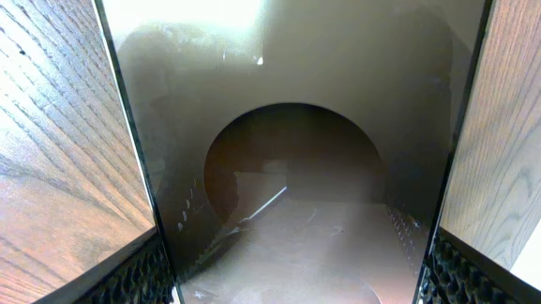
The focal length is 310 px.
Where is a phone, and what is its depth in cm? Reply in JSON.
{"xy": [294, 68], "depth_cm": 6.6}
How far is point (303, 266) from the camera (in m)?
0.091
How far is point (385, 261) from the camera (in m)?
0.088
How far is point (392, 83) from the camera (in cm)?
6.7
